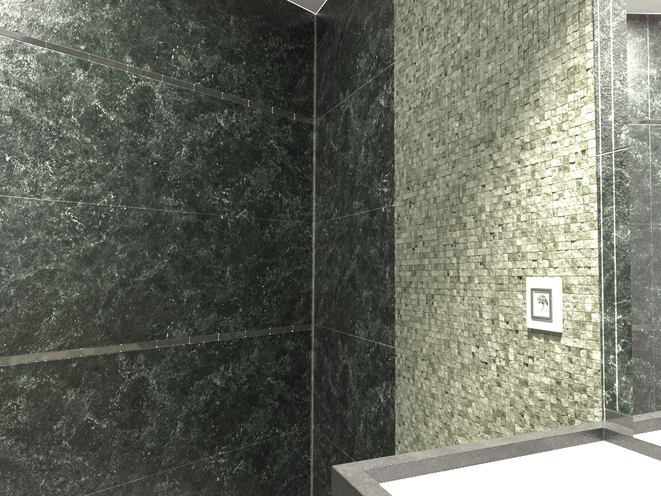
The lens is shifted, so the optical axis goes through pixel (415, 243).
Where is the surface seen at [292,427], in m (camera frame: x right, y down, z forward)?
(-0.64, 0.96, 2.94)

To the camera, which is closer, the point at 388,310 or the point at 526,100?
the point at 526,100

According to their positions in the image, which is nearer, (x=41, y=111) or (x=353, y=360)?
(x=41, y=111)

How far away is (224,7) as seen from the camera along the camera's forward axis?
267 cm

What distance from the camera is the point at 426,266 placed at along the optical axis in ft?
6.37

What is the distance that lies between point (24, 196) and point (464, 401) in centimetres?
167

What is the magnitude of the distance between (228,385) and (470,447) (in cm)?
190

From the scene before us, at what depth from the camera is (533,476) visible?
1067 millimetres

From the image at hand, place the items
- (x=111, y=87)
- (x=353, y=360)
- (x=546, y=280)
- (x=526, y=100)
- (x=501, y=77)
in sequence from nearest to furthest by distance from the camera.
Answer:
1. (x=546, y=280)
2. (x=526, y=100)
3. (x=501, y=77)
4. (x=111, y=87)
5. (x=353, y=360)

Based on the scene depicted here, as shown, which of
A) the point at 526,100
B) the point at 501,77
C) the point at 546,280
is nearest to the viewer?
the point at 546,280

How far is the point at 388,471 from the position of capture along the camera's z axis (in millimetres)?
936

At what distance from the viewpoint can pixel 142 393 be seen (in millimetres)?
2300

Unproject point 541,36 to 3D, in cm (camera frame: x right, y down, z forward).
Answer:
(32, -53, 143)

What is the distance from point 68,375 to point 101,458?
0.36 meters

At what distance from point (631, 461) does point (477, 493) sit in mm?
292

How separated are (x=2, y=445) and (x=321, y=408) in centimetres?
138

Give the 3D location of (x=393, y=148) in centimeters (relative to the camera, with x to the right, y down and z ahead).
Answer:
(-8, -37, 221)

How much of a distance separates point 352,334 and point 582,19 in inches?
66.8

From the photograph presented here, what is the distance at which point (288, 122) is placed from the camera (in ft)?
9.75

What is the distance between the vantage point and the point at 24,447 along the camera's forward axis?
1.96m

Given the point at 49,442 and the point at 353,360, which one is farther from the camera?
the point at 353,360

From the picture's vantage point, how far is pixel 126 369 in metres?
2.25

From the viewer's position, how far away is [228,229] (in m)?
2.66
